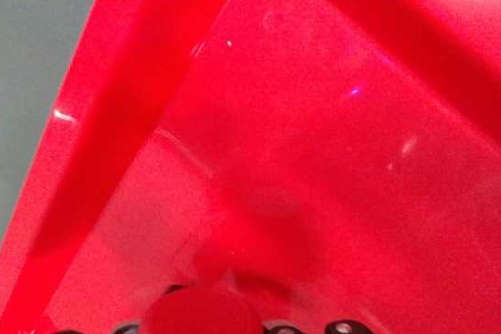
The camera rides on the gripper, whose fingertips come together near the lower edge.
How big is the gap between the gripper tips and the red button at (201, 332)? The gap is 6.5 centimeters.
